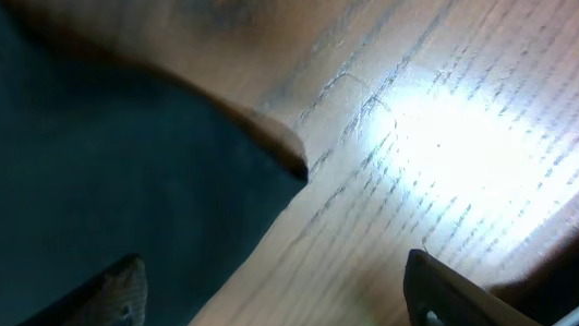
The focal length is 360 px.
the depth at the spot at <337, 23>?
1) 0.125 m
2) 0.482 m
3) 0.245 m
1
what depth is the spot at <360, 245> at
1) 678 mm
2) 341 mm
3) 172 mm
3
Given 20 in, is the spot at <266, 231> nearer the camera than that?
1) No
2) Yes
2
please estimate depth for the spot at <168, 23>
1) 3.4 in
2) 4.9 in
2
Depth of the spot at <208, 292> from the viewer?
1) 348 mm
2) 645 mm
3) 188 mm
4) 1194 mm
3
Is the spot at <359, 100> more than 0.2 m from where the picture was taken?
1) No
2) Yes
1
